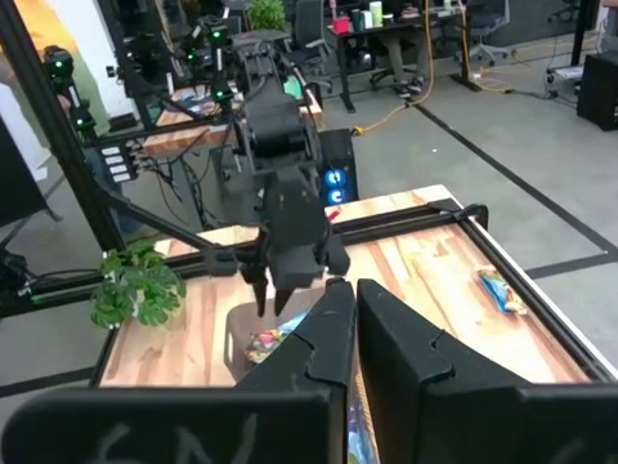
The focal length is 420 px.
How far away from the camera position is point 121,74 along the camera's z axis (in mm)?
1776

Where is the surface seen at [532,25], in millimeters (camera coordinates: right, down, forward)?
(2736, -2528, 4980)

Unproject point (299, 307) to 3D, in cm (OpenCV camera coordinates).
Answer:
(-1.5, 12.5, 69.8)

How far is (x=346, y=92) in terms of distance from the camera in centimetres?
462.9

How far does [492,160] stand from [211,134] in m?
2.143

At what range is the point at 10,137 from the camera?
3170mm

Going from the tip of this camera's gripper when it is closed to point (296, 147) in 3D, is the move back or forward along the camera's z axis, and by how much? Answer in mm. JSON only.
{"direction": "forward", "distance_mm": 365}

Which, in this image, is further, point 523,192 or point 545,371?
point 523,192

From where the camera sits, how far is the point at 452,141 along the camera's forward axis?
3414 millimetres

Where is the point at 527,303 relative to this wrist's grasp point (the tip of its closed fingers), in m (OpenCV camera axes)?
(0.352, 0.102, 0.580)

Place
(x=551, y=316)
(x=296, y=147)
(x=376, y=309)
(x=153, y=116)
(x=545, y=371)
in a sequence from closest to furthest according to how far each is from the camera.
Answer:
(x=376, y=309) → (x=296, y=147) → (x=545, y=371) → (x=551, y=316) → (x=153, y=116)

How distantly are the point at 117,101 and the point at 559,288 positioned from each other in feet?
7.251

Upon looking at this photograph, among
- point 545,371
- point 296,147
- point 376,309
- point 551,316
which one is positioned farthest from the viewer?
point 551,316

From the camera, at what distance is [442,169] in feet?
9.872

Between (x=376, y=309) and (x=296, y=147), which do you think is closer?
(x=376, y=309)

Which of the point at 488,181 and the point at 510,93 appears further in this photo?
the point at 510,93

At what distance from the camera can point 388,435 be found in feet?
0.256

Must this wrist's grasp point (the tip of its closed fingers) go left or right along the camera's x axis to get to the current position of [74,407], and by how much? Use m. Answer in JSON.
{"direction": "left", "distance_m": 0.033}

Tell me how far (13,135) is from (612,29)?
4870mm

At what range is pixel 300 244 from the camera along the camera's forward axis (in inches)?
17.32

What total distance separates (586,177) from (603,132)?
2.720 ft

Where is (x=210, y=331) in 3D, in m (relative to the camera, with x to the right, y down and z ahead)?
(-0.177, 0.180, 0.764)

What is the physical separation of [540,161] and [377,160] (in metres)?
1.163

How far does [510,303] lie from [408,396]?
2.261ft

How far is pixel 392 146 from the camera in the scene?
353.7 cm

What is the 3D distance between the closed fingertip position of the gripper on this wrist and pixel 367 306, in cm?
2.0

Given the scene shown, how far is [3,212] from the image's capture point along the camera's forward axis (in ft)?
10.512
